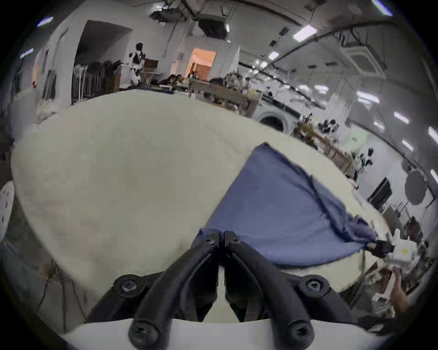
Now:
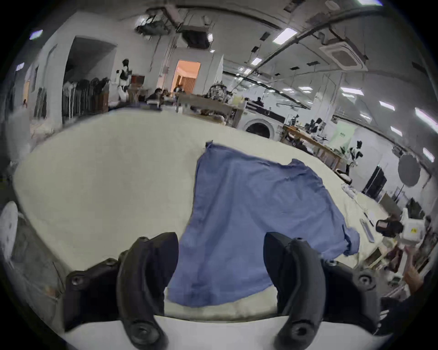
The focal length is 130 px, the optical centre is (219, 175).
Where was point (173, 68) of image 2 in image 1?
[187, 55]
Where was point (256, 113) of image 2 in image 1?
[271, 106]
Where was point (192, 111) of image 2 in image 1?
[205, 98]
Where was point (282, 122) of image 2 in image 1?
[297, 118]
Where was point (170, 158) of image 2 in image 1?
[180, 141]
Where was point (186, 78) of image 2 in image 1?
[200, 65]
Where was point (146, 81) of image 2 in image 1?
[159, 66]
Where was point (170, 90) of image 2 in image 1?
[184, 76]
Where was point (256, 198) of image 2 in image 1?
[274, 194]
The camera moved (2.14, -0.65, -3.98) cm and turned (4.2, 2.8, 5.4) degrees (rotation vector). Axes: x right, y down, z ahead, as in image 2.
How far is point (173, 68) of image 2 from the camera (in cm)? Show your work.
Match in image 1: (187, 55)
Lens distortion: too large to triangulate
Estimated depth ≈ 446.9 cm
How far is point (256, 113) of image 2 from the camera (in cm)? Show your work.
Match in image 1: (271, 106)
Lens distortion: too large to triangulate
Estimated depth ≈ 146.5 cm
